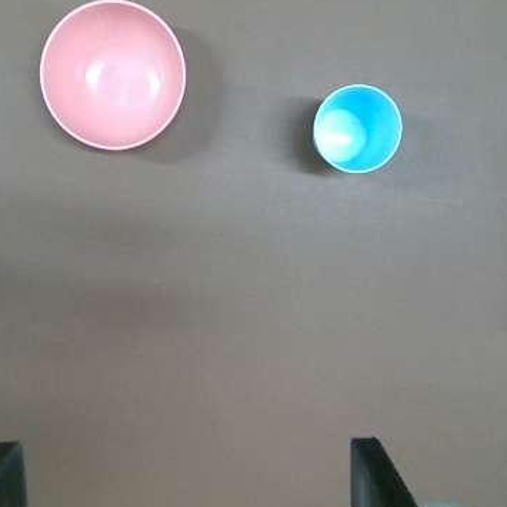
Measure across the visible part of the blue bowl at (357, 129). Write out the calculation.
Actual size ≈ 8.0 cm
Edges: (357, 84), (357, 172)
Size in pixels = 172 - 84 = 88 px
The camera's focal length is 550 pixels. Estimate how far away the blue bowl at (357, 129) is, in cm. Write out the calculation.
Distance = focal length * actual size / size in pixels = 550 * 8.0 / 88 = 50.0 cm
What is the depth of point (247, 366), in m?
0.59
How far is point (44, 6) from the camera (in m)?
0.55
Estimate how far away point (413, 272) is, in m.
0.57
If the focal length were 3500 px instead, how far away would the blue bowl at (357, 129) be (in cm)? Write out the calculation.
Distance = focal length * actual size / size in pixels = 3500 * 8.0 / 88 = 318.2 cm
